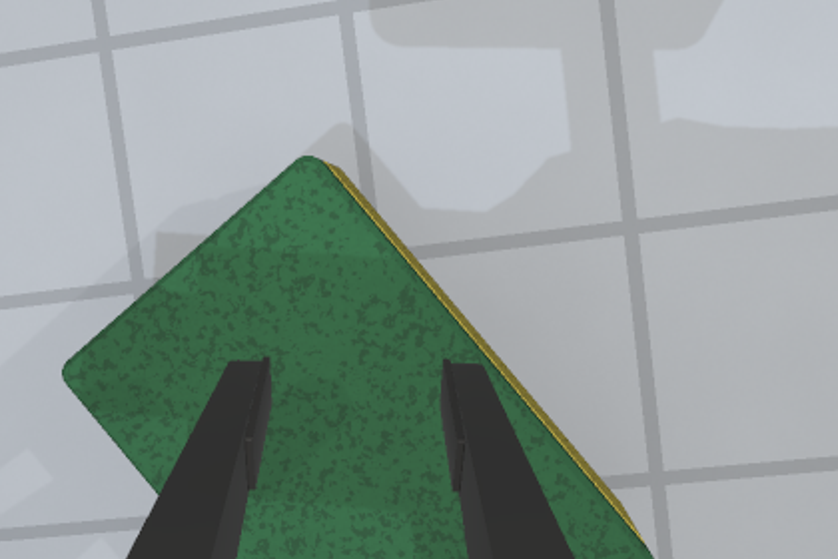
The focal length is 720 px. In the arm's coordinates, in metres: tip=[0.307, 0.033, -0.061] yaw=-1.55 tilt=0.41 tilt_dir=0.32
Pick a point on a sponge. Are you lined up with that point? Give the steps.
Sponge: pixel (344, 446)
Where the gripper would land: (371, 354)
Error right in the image ≈ -0.004 m
Error up in the image ≈ -0.015 m
Image right, in the arm's axes = (cos(yaw), sin(yaw)) = (cos(-1.55), sin(-1.55)) = (0.021, -1.000)
Image up, in the arm's axes = (-sin(yaw), cos(yaw)) = (1.000, 0.021)
Move = error right * image right + error up * image up = -0.004 * (0.021, -1.000) + (-0.015) * (1.000, 0.021) = (-0.015, 0.004) m
Goal = tip + move = (0.307, 0.033) + (-0.015, 0.004) = (0.292, 0.037) m
Distance to move = sqrt((-0.015)^2 + 0.004^2) = 0.016 m
Lined up (within 0.02 m)? 0.016 < 0.02, so yes
